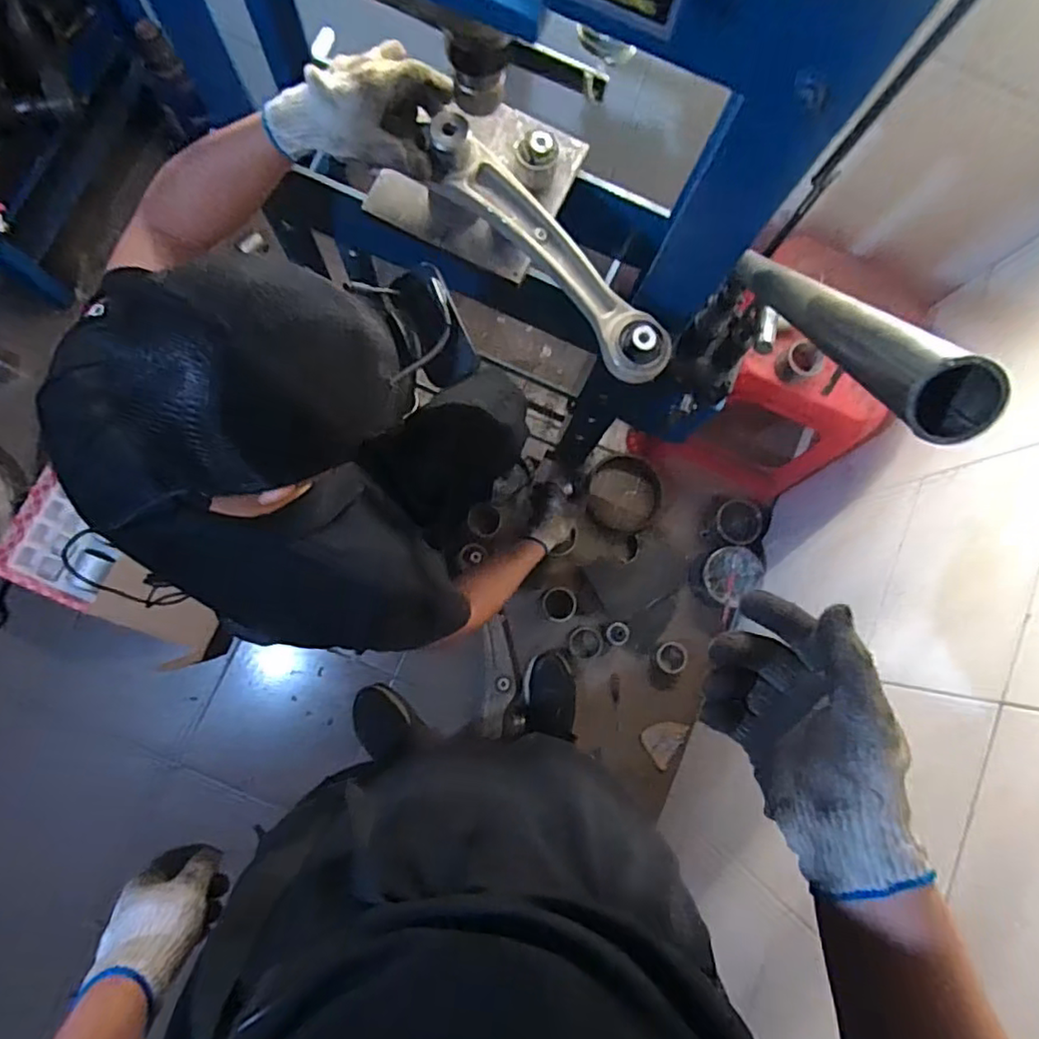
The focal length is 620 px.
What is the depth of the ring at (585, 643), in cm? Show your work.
Edge pixels: (567, 643), (603, 643)
Physical span ≈ 7.5 cm
Span in the image = 603 - 567 = 36 px
Distance = focal length × physical span / span in the image = 620 × 7.5 / 36 = 129.2 cm
